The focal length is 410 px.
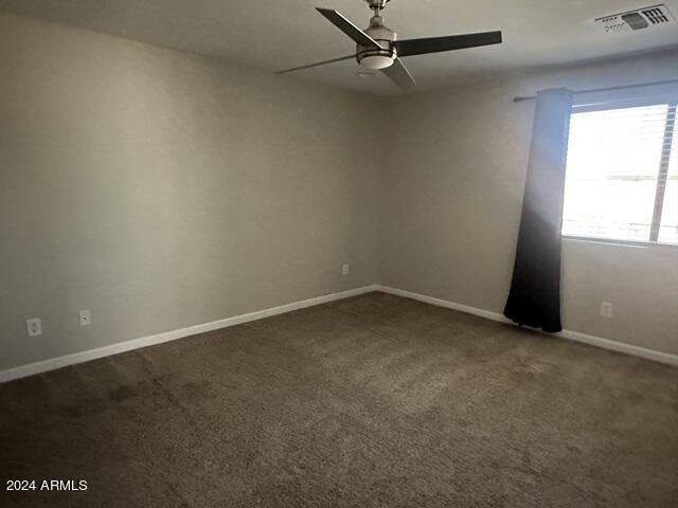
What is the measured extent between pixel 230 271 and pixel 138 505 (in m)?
2.21

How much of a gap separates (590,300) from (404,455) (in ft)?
7.76

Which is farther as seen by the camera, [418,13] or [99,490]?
[418,13]

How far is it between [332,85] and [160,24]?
1925 mm

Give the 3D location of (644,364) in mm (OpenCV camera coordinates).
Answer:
(2294, 831, 3074)

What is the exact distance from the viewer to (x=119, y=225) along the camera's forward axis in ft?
9.88

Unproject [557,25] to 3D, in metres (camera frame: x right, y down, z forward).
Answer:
(1.34, -1.40, 2.51)

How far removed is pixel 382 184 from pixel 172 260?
2.60 metres

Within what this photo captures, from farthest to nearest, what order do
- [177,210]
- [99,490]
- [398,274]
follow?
[398,274] > [177,210] > [99,490]

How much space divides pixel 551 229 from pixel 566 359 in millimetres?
1080

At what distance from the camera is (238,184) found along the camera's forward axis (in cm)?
364

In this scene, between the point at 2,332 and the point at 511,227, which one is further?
the point at 511,227

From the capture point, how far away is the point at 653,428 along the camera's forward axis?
2.28m

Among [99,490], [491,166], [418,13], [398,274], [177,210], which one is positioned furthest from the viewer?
[398,274]

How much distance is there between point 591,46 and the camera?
2863mm

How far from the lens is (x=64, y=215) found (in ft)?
9.11

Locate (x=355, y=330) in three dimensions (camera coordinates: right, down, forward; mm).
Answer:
(148, 694, 3703)

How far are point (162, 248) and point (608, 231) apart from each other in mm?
3603

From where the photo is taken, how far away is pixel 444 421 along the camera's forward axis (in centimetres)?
230

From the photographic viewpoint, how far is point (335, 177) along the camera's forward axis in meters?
4.43

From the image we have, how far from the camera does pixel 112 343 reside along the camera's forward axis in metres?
3.07

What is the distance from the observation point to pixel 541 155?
3.47 m

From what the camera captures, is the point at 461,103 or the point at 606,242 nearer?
the point at 606,242
